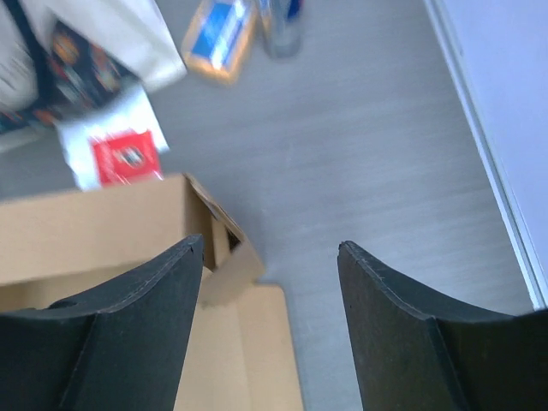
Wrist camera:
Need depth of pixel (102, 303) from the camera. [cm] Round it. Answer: About 8 cm
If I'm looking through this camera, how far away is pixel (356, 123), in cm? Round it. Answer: About 43 cm
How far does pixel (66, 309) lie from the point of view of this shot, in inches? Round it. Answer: About 3 in
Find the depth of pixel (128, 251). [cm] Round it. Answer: About 22 cm
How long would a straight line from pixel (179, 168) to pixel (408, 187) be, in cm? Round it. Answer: About 29 cm
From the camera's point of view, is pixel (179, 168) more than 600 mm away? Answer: No
